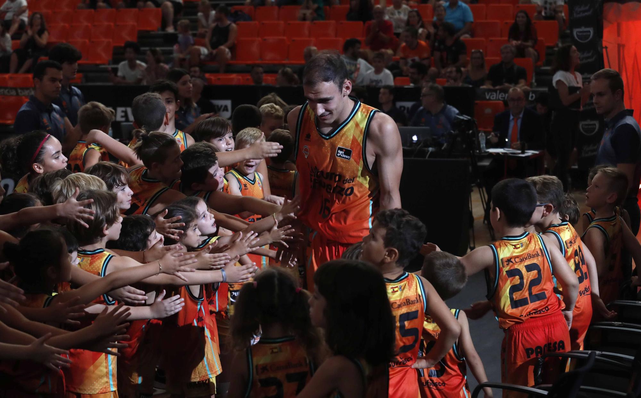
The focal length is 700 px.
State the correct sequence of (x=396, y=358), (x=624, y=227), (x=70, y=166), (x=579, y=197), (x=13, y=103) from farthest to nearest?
(x=13, y=103) → (x=579, y=197) → (x=70, y=166) → (x=624, y=227) → (x=396, y=358)

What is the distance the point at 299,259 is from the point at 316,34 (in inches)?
440

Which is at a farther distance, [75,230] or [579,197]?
[579,197]

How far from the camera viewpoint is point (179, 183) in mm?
4621

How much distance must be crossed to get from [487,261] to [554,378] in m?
0.76

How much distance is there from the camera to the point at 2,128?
1151 cm

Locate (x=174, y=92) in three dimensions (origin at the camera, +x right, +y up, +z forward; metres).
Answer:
(-1.28, 0.93, 6.10)

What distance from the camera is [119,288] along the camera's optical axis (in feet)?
10.6

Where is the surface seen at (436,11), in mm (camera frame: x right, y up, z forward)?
(2262, 3667, 13570)

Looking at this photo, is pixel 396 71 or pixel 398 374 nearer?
pixel 398 374

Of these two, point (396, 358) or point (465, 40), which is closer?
point (396, 358)

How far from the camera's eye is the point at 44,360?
270 centimetres

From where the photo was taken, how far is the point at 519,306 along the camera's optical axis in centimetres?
353

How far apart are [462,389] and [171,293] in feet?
5.14

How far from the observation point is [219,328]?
174 inches

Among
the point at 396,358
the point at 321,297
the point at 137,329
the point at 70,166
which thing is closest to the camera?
the point at 321,297

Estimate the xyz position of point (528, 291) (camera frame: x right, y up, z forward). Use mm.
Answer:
(1054, -467, 3529)

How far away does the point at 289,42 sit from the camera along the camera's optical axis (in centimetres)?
1518

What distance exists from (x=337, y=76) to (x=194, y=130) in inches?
146

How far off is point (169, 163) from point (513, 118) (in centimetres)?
648

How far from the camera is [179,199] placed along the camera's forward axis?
4.25m

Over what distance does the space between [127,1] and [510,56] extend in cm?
1100

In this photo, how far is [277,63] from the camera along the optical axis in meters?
14.5
